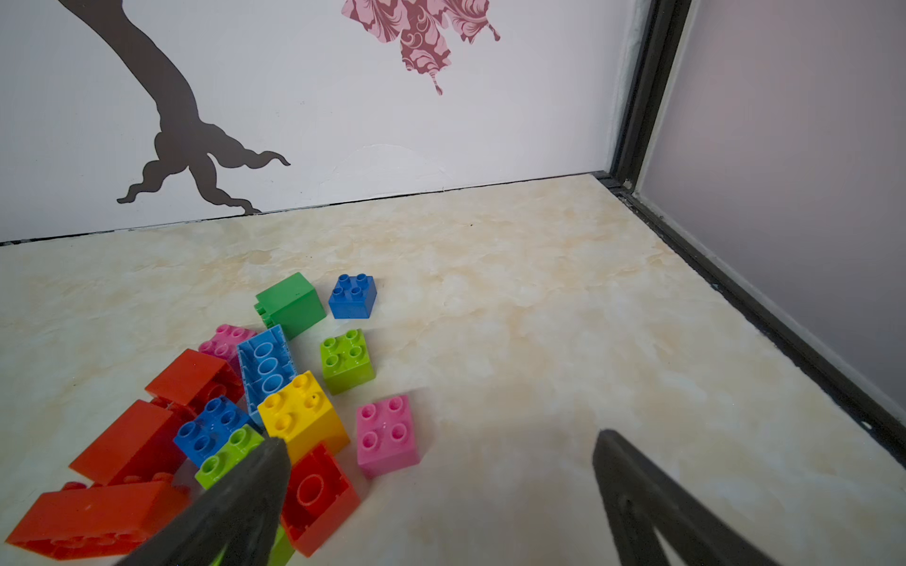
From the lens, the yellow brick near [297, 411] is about 18 cm away.
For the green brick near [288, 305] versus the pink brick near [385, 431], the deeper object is the green brick.
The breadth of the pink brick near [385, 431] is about 3 cm.
